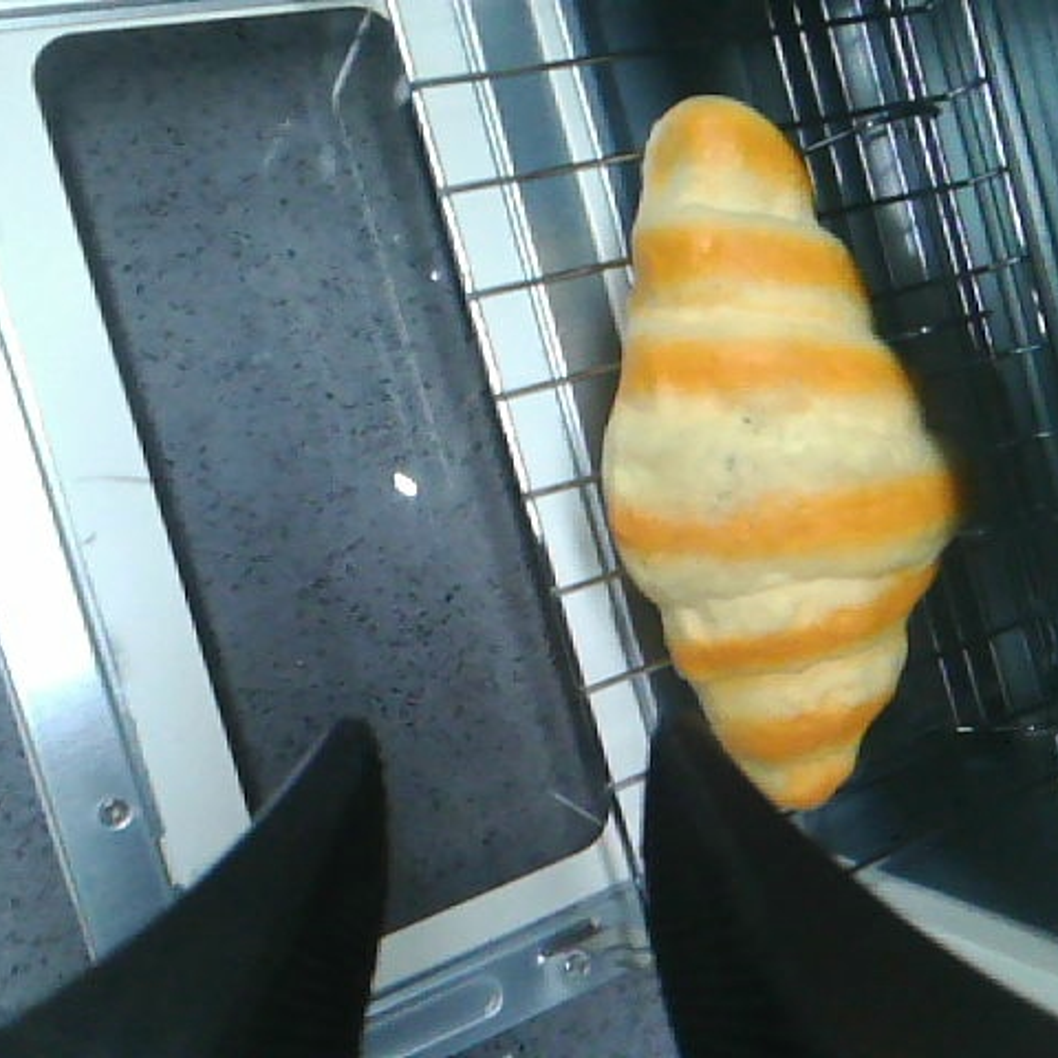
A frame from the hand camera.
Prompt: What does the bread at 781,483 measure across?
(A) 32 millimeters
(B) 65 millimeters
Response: (B)

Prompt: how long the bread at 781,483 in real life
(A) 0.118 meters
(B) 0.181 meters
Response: (A)

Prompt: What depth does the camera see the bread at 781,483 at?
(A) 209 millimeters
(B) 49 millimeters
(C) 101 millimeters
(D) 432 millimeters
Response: (A)

